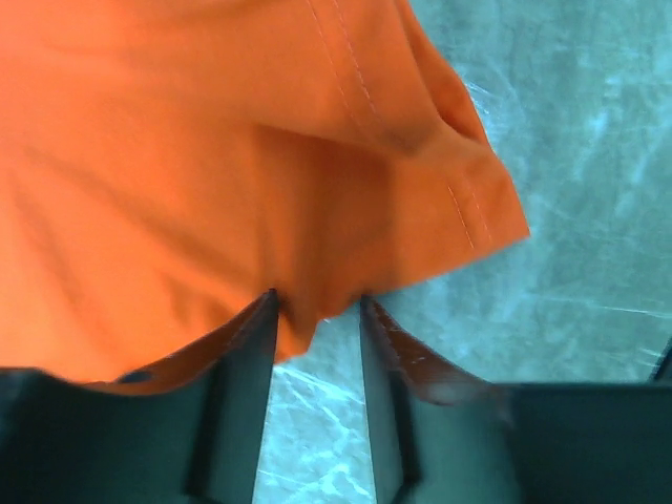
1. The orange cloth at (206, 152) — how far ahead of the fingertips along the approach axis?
2.8 cm
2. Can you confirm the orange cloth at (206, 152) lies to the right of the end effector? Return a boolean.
false
